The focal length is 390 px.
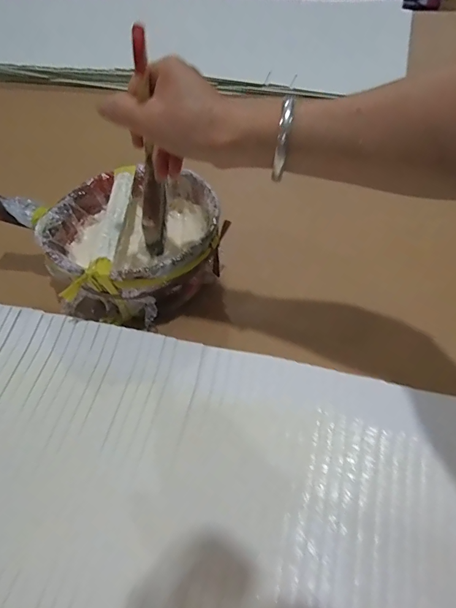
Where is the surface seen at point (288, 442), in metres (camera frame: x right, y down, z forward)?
(0.057, 0.128, 0.358)

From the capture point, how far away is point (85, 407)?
0.380 metres

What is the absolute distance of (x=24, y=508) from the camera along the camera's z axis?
1.122ft

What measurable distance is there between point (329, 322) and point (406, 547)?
9.04 inches

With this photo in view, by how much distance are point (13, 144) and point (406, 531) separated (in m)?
0.906

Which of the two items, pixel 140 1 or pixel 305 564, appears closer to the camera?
pixel 305 564

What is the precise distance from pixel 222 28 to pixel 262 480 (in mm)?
1118

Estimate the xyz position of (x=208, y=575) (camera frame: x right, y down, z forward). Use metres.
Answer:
(-0.015, 0.215, 0.305)

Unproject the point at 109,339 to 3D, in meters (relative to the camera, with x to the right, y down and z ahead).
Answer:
(-0.131, 0.039, 0.427)

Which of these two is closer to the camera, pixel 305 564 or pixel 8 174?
pixel 305 564

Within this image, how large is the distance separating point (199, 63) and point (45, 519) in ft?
3.871

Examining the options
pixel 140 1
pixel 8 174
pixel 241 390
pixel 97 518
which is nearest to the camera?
pixel 97 518

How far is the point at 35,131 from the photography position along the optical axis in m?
0.792

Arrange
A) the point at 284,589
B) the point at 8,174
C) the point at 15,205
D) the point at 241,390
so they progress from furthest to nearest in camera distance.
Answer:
the point at 8,174
the point at 15,205
the point at 241,390
the point at 284,589

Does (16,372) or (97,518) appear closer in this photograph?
(97,518)

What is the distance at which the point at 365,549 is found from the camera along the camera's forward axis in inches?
12.40

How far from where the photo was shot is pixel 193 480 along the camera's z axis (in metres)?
0.340

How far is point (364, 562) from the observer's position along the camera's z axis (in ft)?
1.017

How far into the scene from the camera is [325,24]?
2.931ft

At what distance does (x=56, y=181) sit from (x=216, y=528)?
0.782 m

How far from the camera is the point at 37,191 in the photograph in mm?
828

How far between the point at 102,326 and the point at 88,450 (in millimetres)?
138

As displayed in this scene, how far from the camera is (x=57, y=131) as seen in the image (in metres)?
0.810
